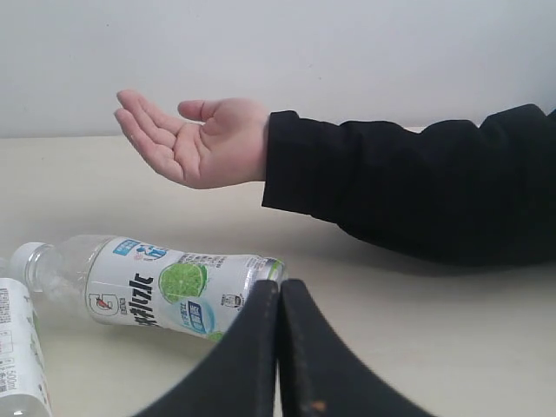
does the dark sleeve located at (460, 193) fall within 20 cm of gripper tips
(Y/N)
N
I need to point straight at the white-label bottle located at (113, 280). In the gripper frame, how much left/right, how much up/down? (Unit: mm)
Go 118 mm left and 95 mm down.
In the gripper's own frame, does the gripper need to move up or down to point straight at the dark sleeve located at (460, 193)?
It's down.
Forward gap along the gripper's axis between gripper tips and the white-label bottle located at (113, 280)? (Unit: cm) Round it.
About 17 cm along the axis.
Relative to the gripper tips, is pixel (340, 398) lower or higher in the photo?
In the photo, pixel (340, 398) appears lower than the gripper tips.
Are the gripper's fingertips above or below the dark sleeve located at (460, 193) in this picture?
The gripper's fingertips appear below the dark sleeve located at (460, 193) in the picture.
